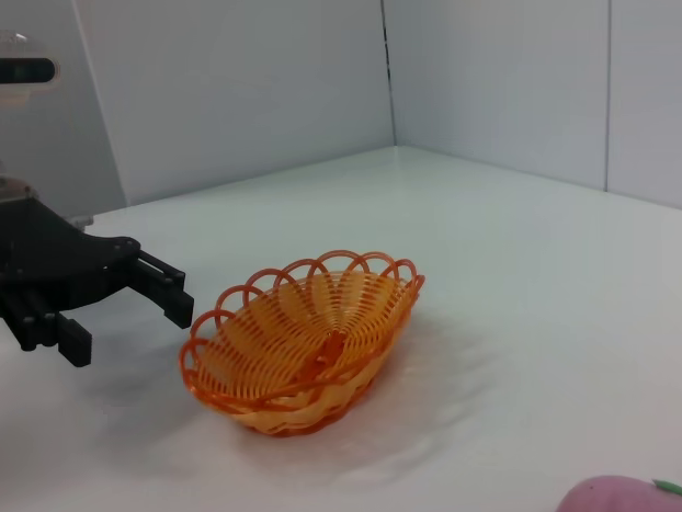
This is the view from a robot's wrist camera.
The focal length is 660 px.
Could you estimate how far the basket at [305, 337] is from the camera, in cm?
40.6
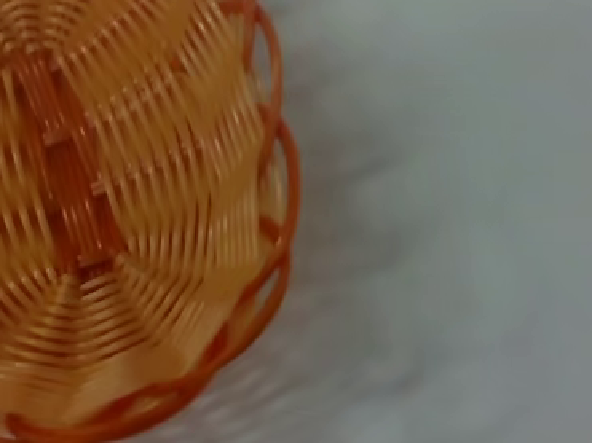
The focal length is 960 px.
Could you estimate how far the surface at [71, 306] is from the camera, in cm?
23.6
